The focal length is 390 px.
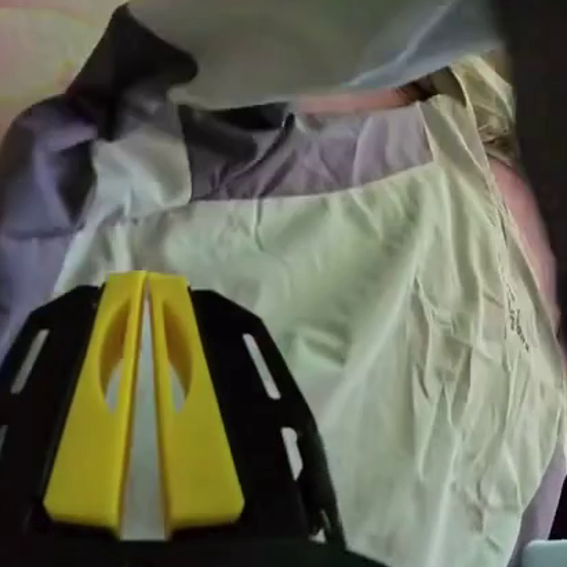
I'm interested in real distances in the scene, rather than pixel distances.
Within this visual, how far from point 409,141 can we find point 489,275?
183mm

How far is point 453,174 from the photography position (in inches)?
19.84

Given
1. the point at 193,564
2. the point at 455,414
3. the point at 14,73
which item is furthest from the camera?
the point at 455,414

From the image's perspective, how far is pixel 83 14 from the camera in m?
0.278

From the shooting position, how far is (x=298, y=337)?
0.249 meters

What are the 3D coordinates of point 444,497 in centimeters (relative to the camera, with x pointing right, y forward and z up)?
(15.3, 31.0, -17.8)

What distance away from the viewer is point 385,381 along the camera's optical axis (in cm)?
29.3

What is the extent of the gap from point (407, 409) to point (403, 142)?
11.86 inches

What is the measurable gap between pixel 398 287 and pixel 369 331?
0.070 m

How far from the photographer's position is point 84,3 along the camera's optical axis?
0.283 m

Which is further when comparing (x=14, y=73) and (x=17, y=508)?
(x=14, y=73)

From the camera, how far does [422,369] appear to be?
1.083ft

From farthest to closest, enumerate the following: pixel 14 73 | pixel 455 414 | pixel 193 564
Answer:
pixel 455 414, pixel 14 73, pixel 193 564

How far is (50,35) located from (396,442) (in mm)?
435

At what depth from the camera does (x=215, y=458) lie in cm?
7.0

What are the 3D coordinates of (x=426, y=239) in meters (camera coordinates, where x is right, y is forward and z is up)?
(0.152, 0.407, 0.044)

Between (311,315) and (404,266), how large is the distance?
14.5cm

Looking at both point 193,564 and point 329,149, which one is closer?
point 193,564

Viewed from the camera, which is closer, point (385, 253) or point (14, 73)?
point (14, 73)

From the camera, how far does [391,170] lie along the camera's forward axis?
415mm

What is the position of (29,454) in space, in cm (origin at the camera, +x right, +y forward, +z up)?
(-4.5, 5.7, -3.3)

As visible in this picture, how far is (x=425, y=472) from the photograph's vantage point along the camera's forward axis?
0.983ft

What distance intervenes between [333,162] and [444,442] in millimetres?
262
